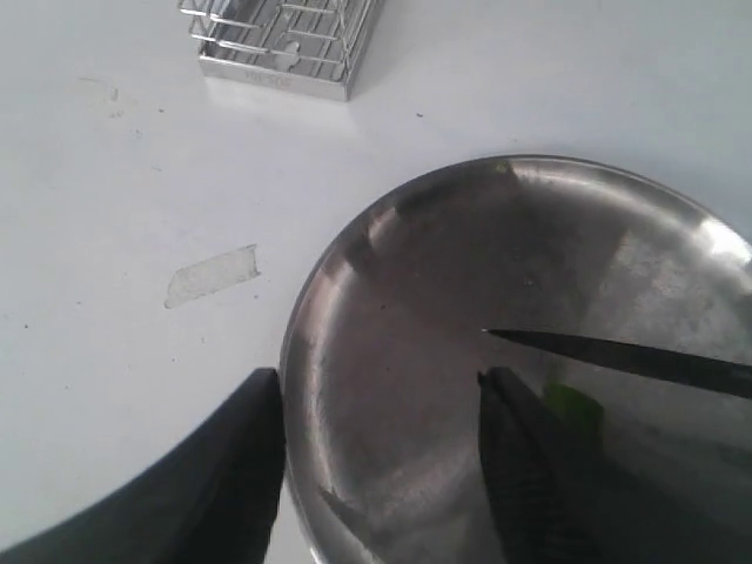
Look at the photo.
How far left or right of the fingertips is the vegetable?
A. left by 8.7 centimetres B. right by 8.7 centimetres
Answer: B. right by 8.7 centimetres
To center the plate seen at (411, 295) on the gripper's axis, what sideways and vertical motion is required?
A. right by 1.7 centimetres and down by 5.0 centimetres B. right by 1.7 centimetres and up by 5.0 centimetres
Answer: A. right by 1.7 centimetres and down by 5.0 centimetres
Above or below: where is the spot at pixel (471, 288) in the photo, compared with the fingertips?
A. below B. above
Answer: B. above
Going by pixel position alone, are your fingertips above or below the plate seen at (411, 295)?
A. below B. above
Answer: A. below
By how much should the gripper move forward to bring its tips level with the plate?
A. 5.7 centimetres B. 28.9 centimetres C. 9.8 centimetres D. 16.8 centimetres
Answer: D. 16.8 centimetres
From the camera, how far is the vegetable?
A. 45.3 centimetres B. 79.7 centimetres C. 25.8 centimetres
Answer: C. 25.8 centimetres
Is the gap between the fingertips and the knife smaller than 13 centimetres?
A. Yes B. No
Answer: B. No
